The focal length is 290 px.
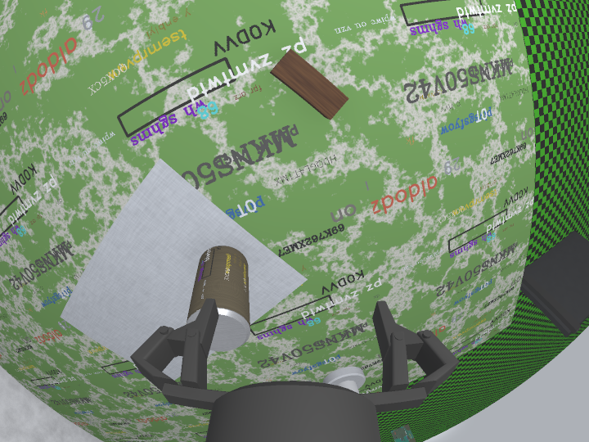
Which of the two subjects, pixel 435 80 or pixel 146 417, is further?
pixel 146 417

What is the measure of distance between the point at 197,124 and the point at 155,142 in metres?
0.053

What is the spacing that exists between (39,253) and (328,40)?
49.7 cm

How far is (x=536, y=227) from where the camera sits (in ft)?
4.512

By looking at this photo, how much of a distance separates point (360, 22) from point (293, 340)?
0.476 m

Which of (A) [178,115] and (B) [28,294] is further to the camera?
(B) [28,294]

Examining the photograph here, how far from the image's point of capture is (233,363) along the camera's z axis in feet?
1.549

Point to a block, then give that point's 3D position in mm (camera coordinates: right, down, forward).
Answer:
[309, 84], at (15, -137, 267)

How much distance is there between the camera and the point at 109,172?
0.293 m

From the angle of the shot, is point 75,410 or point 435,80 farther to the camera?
point 75,410

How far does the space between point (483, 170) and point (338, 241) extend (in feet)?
0.833

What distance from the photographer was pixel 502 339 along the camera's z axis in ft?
6.345

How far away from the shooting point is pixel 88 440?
582 mm

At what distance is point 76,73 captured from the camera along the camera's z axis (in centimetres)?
23.2

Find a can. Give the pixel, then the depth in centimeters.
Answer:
(228,293), 27.8 centimeters

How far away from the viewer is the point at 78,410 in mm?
529

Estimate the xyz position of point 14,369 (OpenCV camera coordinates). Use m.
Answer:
(-0.760, 0.403, 0.435)

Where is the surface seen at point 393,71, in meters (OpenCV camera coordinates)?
(0.116, -0.174, 0.291)

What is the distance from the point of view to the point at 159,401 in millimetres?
515
